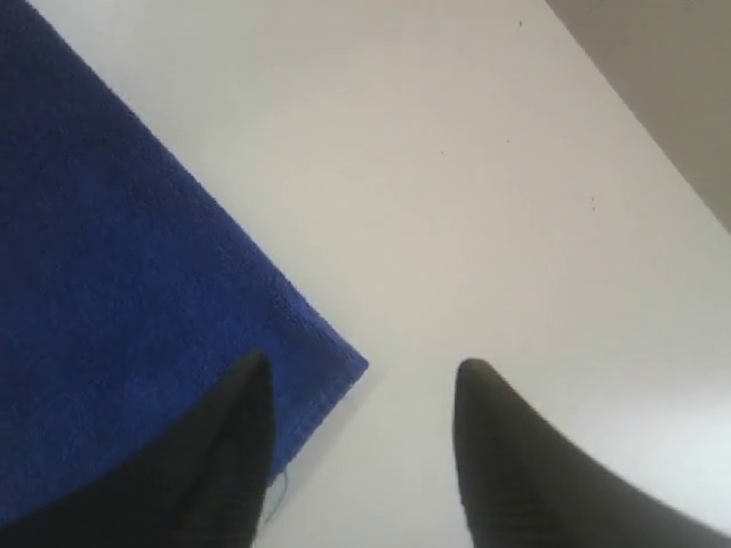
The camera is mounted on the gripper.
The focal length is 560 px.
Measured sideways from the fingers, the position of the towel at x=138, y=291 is 7 cm to the left.
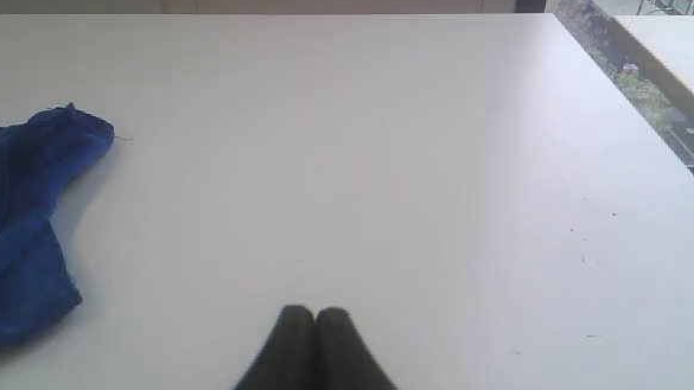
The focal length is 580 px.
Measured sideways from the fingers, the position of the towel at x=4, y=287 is 17 cm to the left.
